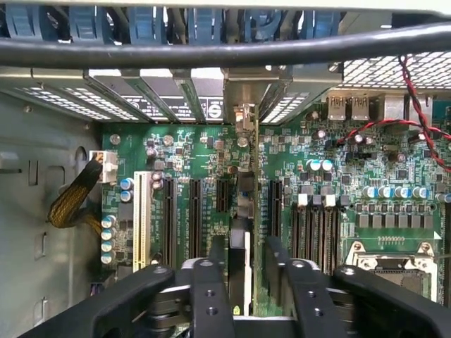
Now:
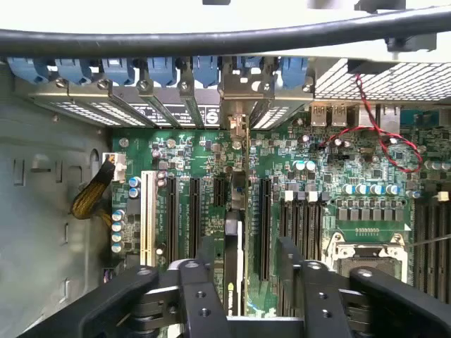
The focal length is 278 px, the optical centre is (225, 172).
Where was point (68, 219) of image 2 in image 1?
[46, 228]
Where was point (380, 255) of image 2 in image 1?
[406, 267]
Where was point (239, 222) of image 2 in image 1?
[247, 233]
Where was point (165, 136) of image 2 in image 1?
[161, 132]
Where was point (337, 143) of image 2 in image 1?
[358, 139]
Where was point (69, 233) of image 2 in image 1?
[49, 243]
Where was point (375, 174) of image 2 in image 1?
[400, 175]
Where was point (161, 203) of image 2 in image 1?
[157, 207]
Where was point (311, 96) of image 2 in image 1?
[340, 77]
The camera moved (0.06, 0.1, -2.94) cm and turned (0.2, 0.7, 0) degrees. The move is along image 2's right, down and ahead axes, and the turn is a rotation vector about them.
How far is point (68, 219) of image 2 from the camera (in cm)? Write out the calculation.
Match in image 1: (46, 228)
Lens distortion: small
Without the rotation = (46, 228) rotated by (-0.2, -0.7, 0) degrees = (41, 229)
Disparity in x = 41 − 68 = -27 px
Pixels from centre = 41 − 225 = -184 px
Depth = (focal length × move right − pixels from centre × move ahead) ÷ disparity = (278 × 0.06 − (-184) × (-2.94)) ÷ (-27) = (16.68 − 540.96) ÷ (-27) = -524.28 ÷ (-27) = 19.4 cm
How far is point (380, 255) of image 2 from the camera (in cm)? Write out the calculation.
Match in image 1: (406, 267)
Lens distortion: small
Without the rotation = (406, 267) rotated by (-0.2, -0.7, 0) degrees = (401, 267)
Disparity in x = 401 − 380 = 21 px
Pixels from centre = 401 − 225 = 176 px
Depth = (focal length × move right − pixels from centre × move ahead) ÷ disparity = (278 × 0.06 − 176 × (-2.94)) ÷ 21 = (16.68 − (-517.44)) ÷ 21 = 534.12 ÷ 21 = 25.4 cm
